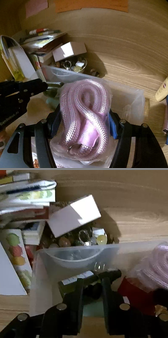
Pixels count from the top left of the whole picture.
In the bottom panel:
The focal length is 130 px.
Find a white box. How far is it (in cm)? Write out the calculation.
Location: (75, 216)
Edge pixels: (49, 226), (96, 205)
Size in the image = sqrt((96 - 49)**2 + (226 - 205)**2) = 51 px
True size ~ 7.1 cm
Distance from the camera = focal length * true size / size in the image = 130 * 7.1 / 51 = 18.1 cm
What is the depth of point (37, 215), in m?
0.134
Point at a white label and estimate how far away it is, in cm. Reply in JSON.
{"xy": [73, 280], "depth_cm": 16.0}
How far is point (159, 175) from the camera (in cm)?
21.5
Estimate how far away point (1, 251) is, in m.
0.118
